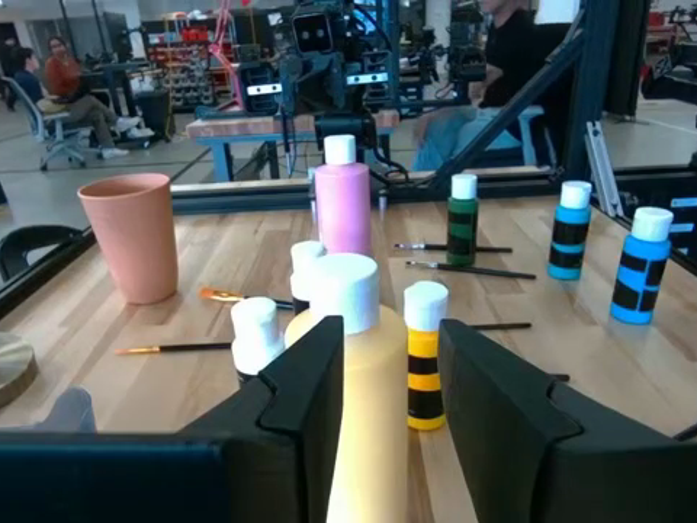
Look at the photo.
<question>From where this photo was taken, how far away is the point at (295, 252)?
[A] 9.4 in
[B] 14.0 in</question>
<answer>[B]</answer>
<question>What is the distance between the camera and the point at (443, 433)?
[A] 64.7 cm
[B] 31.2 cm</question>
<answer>[B]</answer>
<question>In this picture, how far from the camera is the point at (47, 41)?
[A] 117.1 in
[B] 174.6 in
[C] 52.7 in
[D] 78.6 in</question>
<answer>[B]</answer>
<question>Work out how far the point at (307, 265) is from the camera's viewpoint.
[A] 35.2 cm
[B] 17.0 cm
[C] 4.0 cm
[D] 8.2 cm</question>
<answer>[A]</answer>
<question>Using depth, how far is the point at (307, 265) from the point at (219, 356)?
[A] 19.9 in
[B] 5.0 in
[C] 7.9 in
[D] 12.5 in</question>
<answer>[B]</answer>
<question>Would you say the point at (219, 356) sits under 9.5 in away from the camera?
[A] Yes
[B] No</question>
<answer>[B]</answer>
